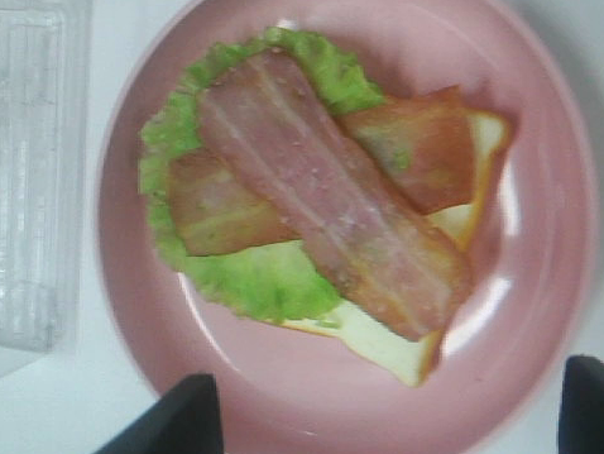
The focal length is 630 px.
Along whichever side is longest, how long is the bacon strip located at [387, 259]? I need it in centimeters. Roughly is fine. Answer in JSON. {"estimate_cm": 13}
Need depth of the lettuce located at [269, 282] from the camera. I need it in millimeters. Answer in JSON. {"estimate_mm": 257}
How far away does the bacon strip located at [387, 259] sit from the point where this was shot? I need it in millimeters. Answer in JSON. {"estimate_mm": 234}
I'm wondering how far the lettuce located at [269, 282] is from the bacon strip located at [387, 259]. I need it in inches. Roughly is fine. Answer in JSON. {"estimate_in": 2}
